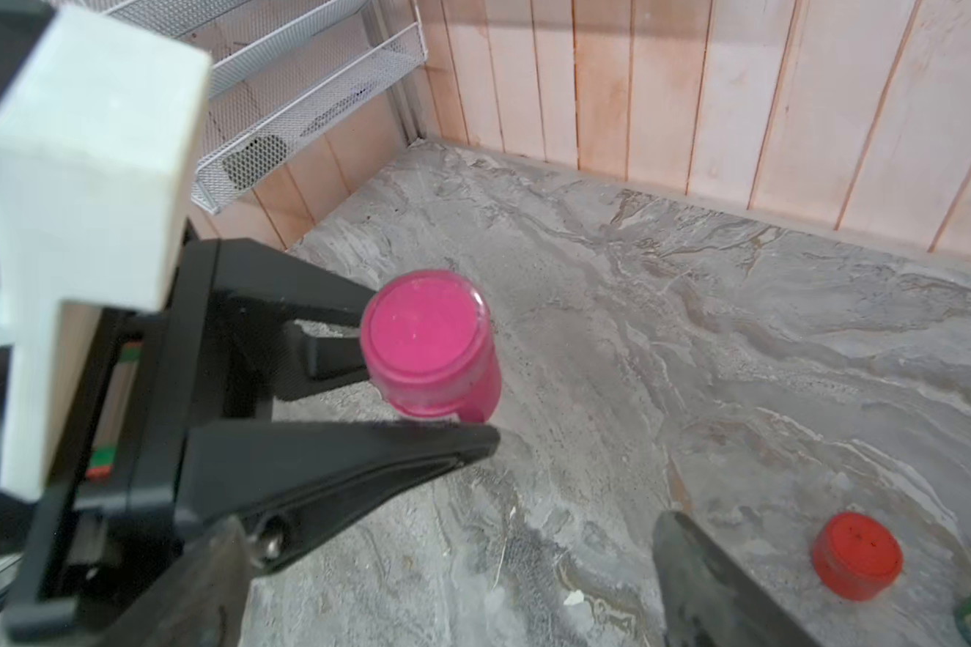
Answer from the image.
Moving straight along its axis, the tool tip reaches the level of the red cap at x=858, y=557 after 10.9 cm.
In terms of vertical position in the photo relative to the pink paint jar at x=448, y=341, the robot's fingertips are further down.
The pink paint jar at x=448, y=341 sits 4.0 cm from the gripper's fingertips.
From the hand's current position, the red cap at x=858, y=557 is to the right.
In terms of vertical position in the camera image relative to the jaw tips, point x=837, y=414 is further up.
